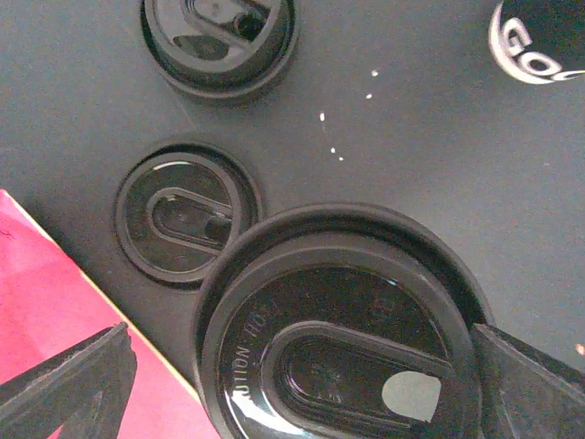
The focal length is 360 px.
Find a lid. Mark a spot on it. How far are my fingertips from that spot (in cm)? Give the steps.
Where the fingertips would meet: at (299, 345), depth ≈ 9.6 cm
Lid: at (220, 49), depth ≈ 18.1 cm
Ahead = object depth − fingertip depth = 18.1 − 9.6 = 8.5 cm
Right of the fingertips ≈ -3.7 cm
Down from the fingertips ≈ -12.0 cm
Total distance = √(ahead² + right² + down²) = √(8.5² + (-3.7)² + (-12.0)²) = 15.2 cm
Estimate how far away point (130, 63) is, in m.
0.210
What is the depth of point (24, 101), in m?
0.210
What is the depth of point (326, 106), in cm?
21.2
